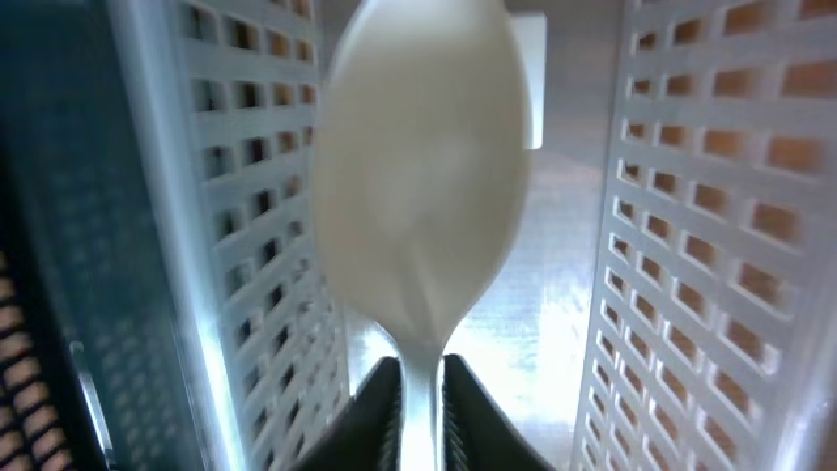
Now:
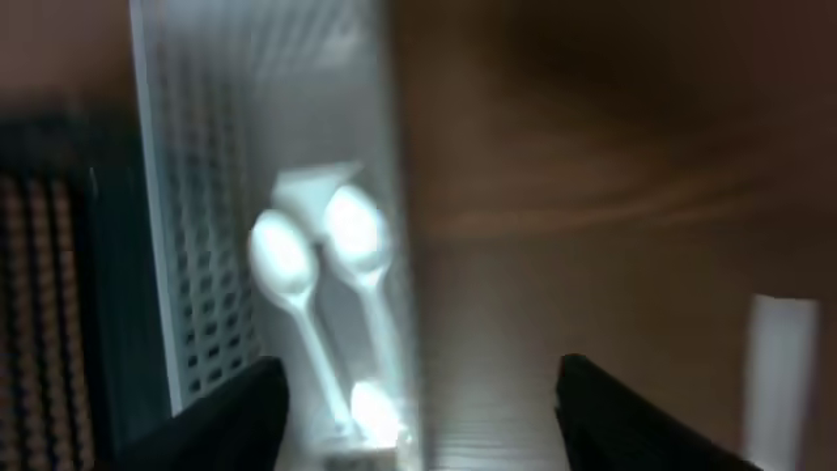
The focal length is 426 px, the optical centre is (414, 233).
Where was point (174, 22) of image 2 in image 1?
out of view
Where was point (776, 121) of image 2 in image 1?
out of view
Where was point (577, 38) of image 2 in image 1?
out of view
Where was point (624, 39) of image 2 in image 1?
out of view
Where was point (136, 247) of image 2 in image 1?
[96, 116]
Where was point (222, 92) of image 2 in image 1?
out of view
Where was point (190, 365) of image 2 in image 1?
[265, 413]
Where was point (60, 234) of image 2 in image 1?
out of view
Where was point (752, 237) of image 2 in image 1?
out of view
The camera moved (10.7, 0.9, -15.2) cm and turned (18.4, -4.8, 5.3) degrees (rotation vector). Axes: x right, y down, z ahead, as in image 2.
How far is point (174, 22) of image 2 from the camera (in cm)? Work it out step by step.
In image 1: out of view, so can't triangulate
Estimated depth ≈ 23.6 cm
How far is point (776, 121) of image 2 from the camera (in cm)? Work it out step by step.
In image 1: out of view, so can't triangulate
Estimated depth ≈ 27.4 cm
